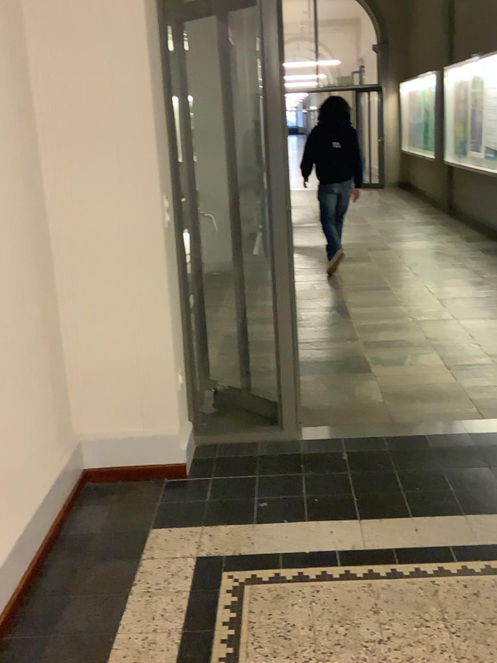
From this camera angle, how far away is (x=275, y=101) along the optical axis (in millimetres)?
3259

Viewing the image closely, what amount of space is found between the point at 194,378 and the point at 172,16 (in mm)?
1658

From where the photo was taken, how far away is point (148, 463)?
341 centimetres

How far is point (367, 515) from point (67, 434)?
1.32 metres

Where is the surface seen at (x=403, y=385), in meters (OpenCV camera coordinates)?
(0.88, 0.30, 4.27)

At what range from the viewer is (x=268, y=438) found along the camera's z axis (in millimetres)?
3681

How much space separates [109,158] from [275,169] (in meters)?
0.74

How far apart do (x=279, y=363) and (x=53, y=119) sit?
1.50 m

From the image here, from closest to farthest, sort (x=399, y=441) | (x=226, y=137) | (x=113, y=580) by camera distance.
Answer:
(x=113, y=580) < (x=226, y=137) < (x=399, y=441)

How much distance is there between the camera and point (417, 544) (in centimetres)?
272

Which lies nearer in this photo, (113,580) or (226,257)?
(113,580)

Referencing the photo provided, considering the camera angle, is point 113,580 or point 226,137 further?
point 226,137

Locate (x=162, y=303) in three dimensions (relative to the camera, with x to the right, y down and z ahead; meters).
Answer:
(-0.37, -0.12, 3.26)

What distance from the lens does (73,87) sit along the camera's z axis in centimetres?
299

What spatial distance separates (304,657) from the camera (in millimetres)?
2212

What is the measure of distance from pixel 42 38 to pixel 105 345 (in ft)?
4.21

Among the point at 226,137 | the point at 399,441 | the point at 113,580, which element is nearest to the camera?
the point at 113,580

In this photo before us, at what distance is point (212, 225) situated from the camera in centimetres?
345

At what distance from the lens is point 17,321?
2.76 m

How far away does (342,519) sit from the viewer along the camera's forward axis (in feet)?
9.61

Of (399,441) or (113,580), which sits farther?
(399,441)

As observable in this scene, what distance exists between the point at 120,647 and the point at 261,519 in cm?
82

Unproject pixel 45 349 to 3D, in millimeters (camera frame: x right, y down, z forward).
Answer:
(-826, 72, 3107)
